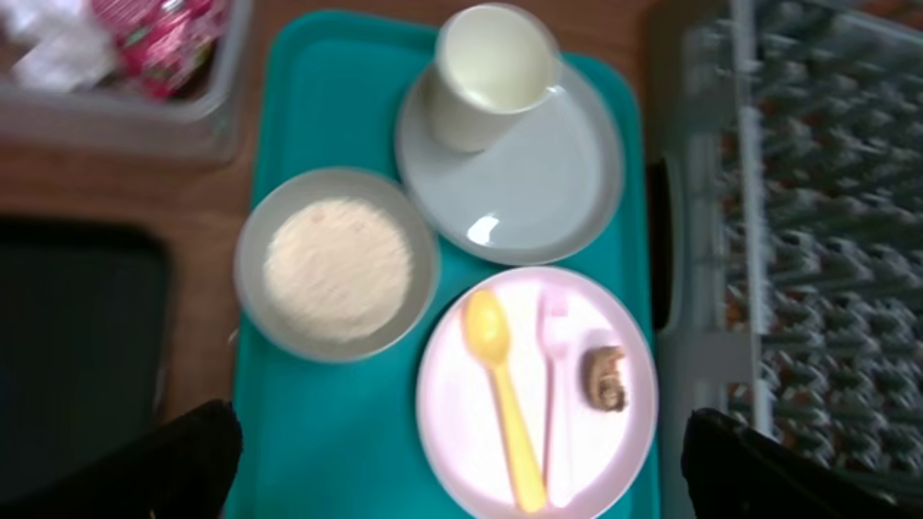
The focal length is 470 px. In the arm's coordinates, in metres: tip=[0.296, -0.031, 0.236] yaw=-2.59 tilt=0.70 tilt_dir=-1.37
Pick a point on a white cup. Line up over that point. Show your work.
White cup: pixel (498, 64)
Where the gripper would land: (364, 374)
Offset right in the picture ≈ 0.071 m
Offset up in the picture ≈ 0.199 m
Picture right, in the arm's axes = (cos(yaw), sin(yaw)) = (cos(-2.59), sin(-2.59)) = (-0.852, -0.524)
Picture up, in the arm's axes = (-sin(yaw), cos(yaw)) = (0.524, -0.852)
Move = offset right × picture right + offset up × picture up = 0.071 × (-0.852, -0.524) + 0.199 × (0.524, -0.852) = (0.044, -0.207) m
Goal = tip + move = (0.296, -0.031) + (0.044, -0.207) = (0.340, -0.238) m
Length of the move = √(0.044² + (-0.207)²) = 0.212 m
Already lined up (within 0.02 m)? 0.212 ≥ 0.02, so no
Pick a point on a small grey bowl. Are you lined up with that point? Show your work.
Small grey bowl: pixel (351, 182)
Where the gripper would land: (364, 374)
Offset right in the picture ≈ -0.017 m
Offset up in the picture ≈ 0.125 m
Picture right, in the arm's axes = (cos(yaw), sin(yaw)) = (cos(-2.59), sin(-2.59)) = (-0.852, -0.524)
Picture up, in the arm's axes = (-sin(yaw), cos(yaw)) = (0.524, -0.852)
Move = offset right × picture right + offset up × picture up = -0.017 × (-0.852, -0.524) + 0.125 × (0.524, -0.852) = (0.080, -0.098) m
Goal = tip + move = (0.296, -0.031) + (0.080, -0.098) = (0.376, -0.129) m
Length of the move = √(0.080² + (-0.098)²) = 0.127 m
Lined up (within 0.02 m)? 0.127 ≥ 0.02, so no
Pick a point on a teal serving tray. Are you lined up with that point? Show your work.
Teal serving tray: pixel (335, 466)
Where the gripper would land: (364, 374)
Offset right in the picture ≈ -0.016 m
Offset up in the picture ≈ -0.061 m
Picture right, in the arm's axes = (cos(yaw), sin(yaw)) = (cos(-2.59), sin(-2.59)) = (-0.852, -0.524)
Picture up, in the arm's axes = (-sin(yaw), cos(yaw)) = (0.524, -0.852)
Move = offset right × picture right + offset up × picture up = -0.016 × (-0.852, -0.524) + (-0.061) × (0.524, -0.852) = (-0.018, 0.060) m
Goal = tip + move = (0.296, -0.031) + (-0.018, 0.060) = (0.278, 0.029) m
Length of the move = √((-0.018)² + 0.060²) = 0.063 m
Lined up (within 0.02 m)? 0.063 ≥ 0.02, so no
